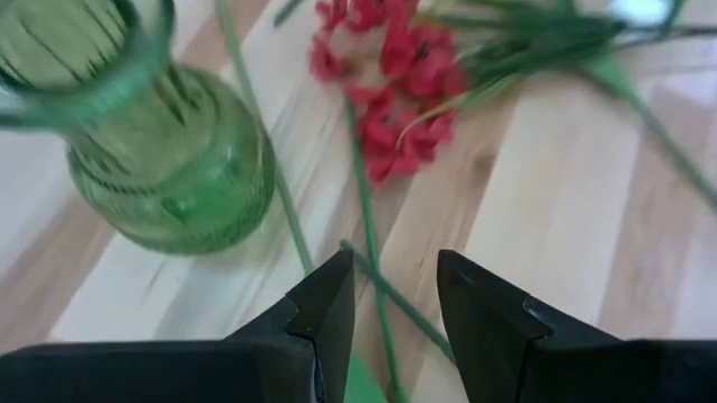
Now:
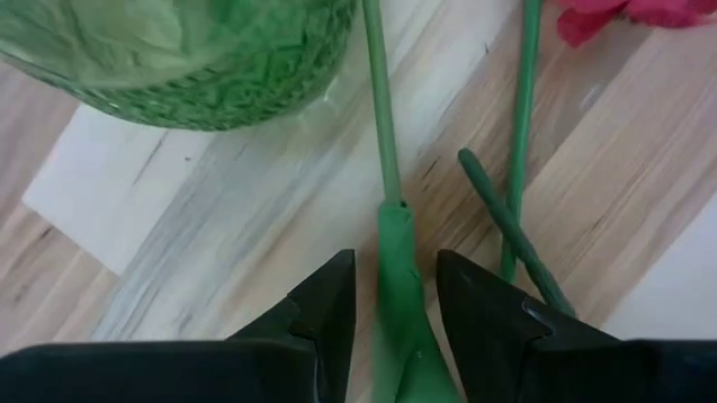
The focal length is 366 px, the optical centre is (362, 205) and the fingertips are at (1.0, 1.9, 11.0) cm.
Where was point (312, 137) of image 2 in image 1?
[255, 253]
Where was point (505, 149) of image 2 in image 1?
[364, 237]
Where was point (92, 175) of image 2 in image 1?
[110, 299]
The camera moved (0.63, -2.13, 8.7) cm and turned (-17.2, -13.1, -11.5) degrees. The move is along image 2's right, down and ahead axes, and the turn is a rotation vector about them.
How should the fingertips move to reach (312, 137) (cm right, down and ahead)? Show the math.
In image 1: (255, 253)
Lens distortion: small
Corrected for the turn = (255, 253) rotated by (17.2, 13.1, 11.5) degrees = (345, 129)
Disparity in x = 345 − 312 = 33 px
Pixels from centre = 345 − 362 = -17 px
Depth = (focal length × move right − pixels from centre × move ahead) / disparity = (366 × 0.63 − (-17) × 8.7) / 33 = (230.58 − (-147.9)) / 33 = 378.48 / 33 = 11.5 cm
Right of the camera = (x − centre x) × depth / focal length = (312 − 362) × 11.5 / 366 = -1.6 cm
Down from the camera = (y − centre y) × depth / focal length = (137 − 205) × 11.5 / 366 = -2.1 cm
From the fingertips = (right, down, depth) − fingertips = (-1.6, -2.1, 11.5) − (1.0, 1.9, 11.0) = (-2.6, -4.0, 0.5) cm
Would the fingertips close on that exact spot? no
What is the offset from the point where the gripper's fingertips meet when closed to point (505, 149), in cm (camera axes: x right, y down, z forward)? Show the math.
In image 1: (364, 237)
Lens distortion: small
Corrected for the turn = (364, 237) rotated by (17.2, 13.1, 11.5) degrees = (455, 134)
Disparity in x = 455 − 505 = -50 px
Pixels from centre = 455 − 362 = 93 px
Depth = (focal length × move right − pixels from centre × move ahead) / disparity = (366 × 0.63 − 93 × 8.7) / (-50) = (230.58 − 809.1) / (-50) = -578.52 / (-50) = 11.6 cm
Right of the camera = (x − centre x) × depth / focal length = (505 − 362) × 11.6 / 366 = 4.5 cm
Down from the camera = (y − centre y) × depth / focal length = (149 − 205) × 11.6 / 366 = -1.8 cm
From the fingertips = (right, down, depth) − fingertips = (4.5, -1.8, 11.6) − (1.0, 1.9, 11.0) = (3.5, -3.7, 0.6) cm
Would the fingertips close on that exact spot? no
